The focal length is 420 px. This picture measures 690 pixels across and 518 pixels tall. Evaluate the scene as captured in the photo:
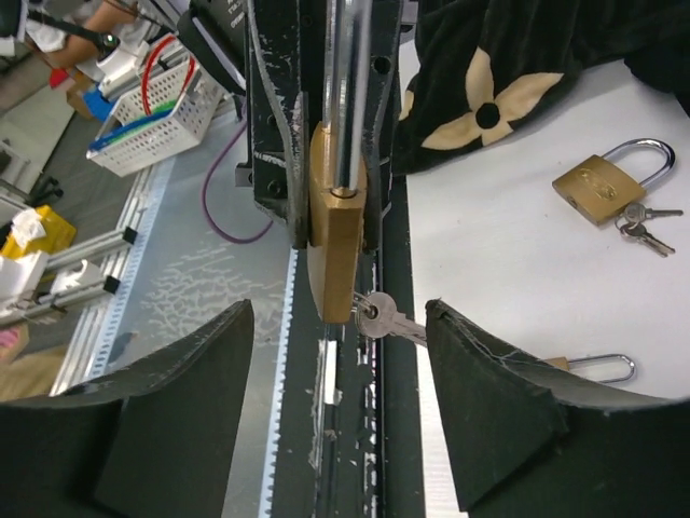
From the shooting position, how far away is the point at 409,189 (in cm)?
54.0

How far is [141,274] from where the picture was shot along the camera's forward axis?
734mm

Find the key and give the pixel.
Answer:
(390, 322)

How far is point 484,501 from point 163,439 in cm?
6.8

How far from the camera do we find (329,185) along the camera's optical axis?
0.377ft

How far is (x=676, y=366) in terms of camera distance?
0.320 meters

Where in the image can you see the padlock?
[332,231]

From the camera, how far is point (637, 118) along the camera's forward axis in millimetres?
435

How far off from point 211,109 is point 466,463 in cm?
92.8

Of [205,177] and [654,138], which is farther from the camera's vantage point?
[205,177]

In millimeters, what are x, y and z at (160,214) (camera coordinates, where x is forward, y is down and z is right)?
(807, -89, -356)

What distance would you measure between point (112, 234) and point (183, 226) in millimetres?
171

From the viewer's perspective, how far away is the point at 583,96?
1.572 ft

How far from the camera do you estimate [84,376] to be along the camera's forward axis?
26.40 inches

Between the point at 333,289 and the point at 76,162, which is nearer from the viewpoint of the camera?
the point at 333,289

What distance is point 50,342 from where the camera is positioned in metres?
0.833

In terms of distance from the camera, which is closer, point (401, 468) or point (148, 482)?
point (148, 482)

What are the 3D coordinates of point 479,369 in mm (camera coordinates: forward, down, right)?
(93, 24, 30)

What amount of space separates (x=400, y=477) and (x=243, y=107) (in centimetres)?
72.0
